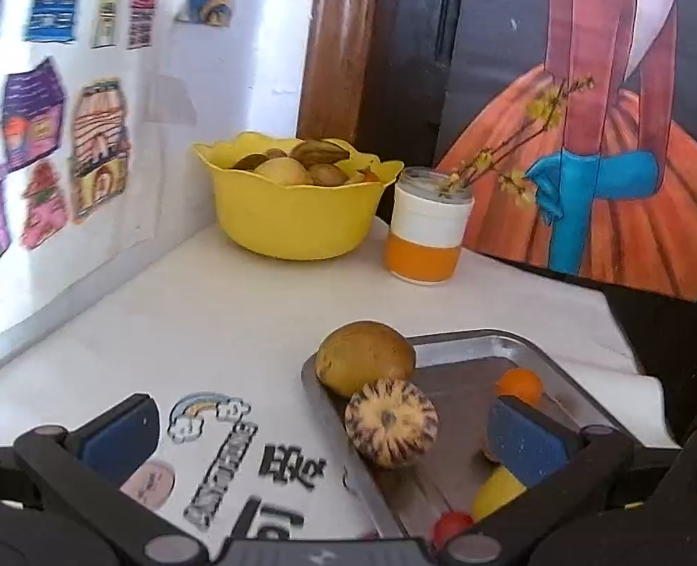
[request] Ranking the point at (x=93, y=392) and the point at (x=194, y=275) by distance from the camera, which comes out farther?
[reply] The point at (x=194, y=275)
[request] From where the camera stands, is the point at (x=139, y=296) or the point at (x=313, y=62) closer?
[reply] The point at (x=139, y=296)
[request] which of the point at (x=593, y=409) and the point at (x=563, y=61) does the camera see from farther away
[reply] The point at (x=563, y=61)
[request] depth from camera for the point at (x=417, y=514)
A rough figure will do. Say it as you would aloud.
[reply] Two hundred forty-eight millimetres
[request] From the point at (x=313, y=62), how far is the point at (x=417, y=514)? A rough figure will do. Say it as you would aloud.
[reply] Four hundred ninety-seven millimetres
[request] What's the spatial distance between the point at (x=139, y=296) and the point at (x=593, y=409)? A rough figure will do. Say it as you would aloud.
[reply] Three hundred fifty-five millimetres
